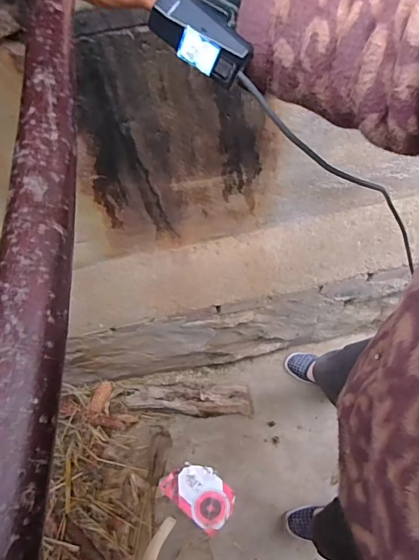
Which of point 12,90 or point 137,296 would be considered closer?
point 12,90

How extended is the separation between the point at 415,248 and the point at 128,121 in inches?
25.62

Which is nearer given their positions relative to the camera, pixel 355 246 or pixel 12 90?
pixel 12 90

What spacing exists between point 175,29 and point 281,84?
0.09 m

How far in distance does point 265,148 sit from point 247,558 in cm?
97.0

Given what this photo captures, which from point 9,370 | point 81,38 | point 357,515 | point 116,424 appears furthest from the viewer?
point 116,424

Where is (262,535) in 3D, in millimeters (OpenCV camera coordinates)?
(137, 672, 1033)

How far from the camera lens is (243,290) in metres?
0.93

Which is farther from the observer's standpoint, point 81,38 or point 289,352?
point 289,352

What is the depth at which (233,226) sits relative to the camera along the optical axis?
872 millimetres

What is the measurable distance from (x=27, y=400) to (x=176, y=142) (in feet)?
1.93

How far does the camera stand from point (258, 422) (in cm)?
118.1

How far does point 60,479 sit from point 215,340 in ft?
1.68

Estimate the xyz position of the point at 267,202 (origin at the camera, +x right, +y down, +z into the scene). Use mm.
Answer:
(113, -143, 835)

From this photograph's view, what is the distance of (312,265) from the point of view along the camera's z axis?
0.92 m

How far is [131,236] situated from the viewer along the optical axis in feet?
2.79

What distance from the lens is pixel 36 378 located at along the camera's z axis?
151 mm

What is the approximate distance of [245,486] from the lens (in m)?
1.10

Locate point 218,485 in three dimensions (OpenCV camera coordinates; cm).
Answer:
(2.4, 56.0, 109.8)

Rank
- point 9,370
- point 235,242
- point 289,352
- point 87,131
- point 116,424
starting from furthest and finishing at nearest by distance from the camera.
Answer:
point 289,352 → point 116,424 → point 235,242 → point 87,131 → point 9,370

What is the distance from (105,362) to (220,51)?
0.91m

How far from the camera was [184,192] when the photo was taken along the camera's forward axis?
2.534ft

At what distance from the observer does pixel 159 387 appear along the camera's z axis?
119.3 centimetres
